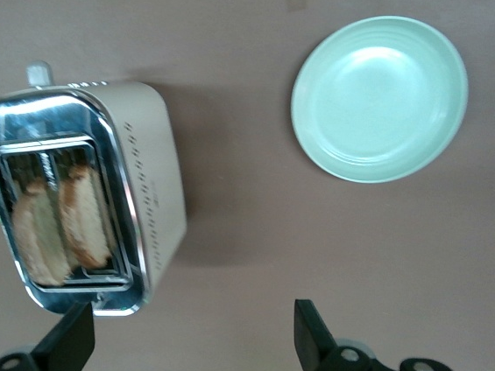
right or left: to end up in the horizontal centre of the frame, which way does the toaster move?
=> right
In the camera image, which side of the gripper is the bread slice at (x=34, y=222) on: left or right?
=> left
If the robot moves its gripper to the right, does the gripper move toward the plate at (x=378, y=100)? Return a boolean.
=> true
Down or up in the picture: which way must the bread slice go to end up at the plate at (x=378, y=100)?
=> up
